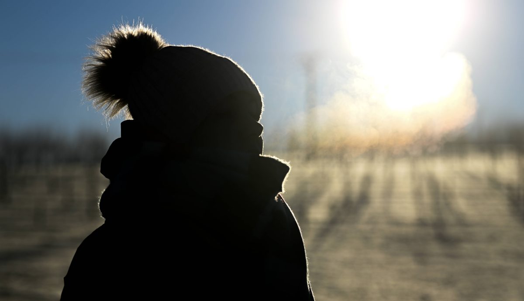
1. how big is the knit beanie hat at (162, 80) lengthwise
0.30 m
